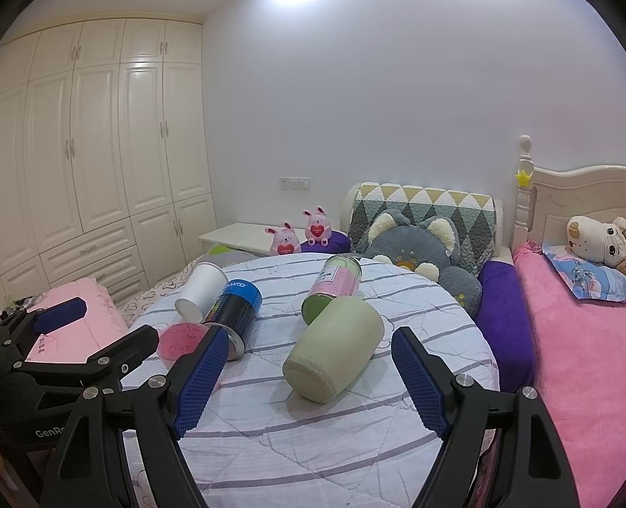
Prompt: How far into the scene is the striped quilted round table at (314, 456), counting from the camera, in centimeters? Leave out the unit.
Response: 17

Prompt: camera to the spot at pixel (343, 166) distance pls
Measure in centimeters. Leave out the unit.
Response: 135

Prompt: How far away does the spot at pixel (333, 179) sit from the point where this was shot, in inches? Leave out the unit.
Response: 56

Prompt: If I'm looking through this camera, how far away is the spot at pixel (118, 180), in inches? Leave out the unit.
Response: 54

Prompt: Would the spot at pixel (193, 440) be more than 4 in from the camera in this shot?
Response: Yes.

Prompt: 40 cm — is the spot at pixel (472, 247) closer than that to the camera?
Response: No.

